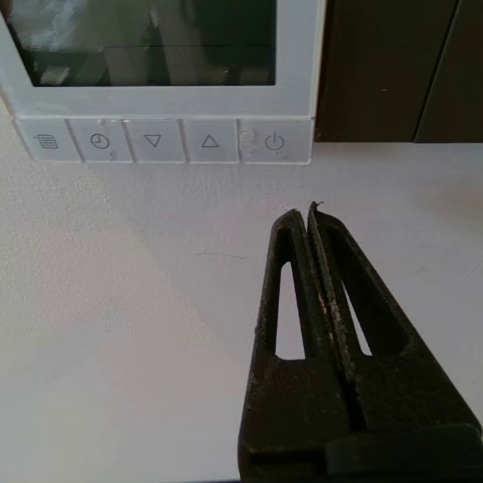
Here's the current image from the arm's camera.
Query: the buttons how wide
Use centimeters.
Result: 1.5
Query: Let me check the distance from the buttons to the plain black plate. Use centimeters.
Result: 7.9
